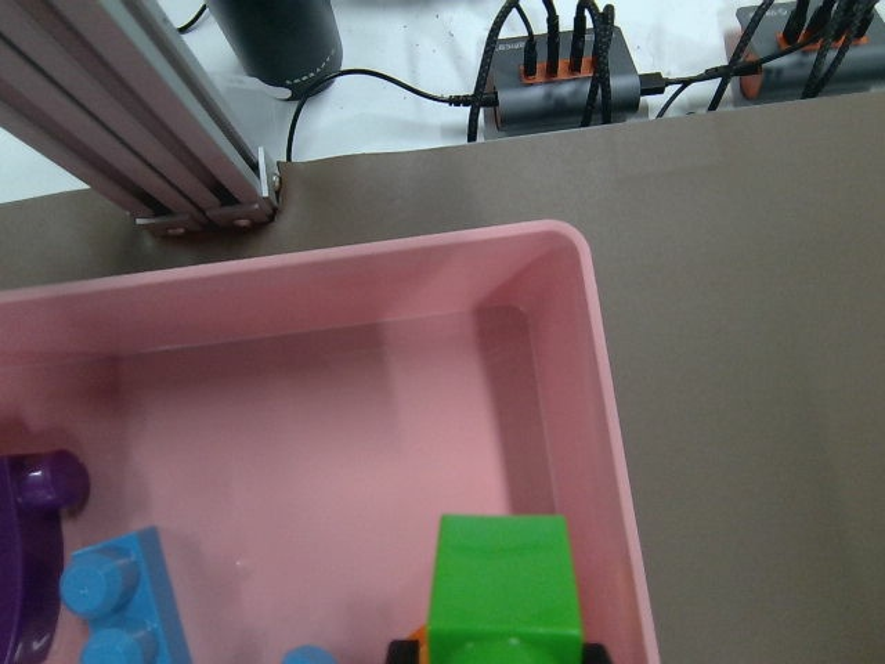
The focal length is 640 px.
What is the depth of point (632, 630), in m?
0.213
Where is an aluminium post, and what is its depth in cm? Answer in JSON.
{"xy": [154, 125], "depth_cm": 23.1}
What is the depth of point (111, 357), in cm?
32.3
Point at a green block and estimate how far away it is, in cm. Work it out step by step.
Location: (501, 588)
Edge pixels: (432, 589), (577, 589)
Size in the image = 577 - 432 = 145 px
Actual size ≈ 3.4 cm
Distance = focal length · actual size / size in the image = 640 · 3.4 / 145 = 15.0 cm
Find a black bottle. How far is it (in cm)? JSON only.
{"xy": [278, 33], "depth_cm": 39.4}
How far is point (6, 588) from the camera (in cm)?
27.7
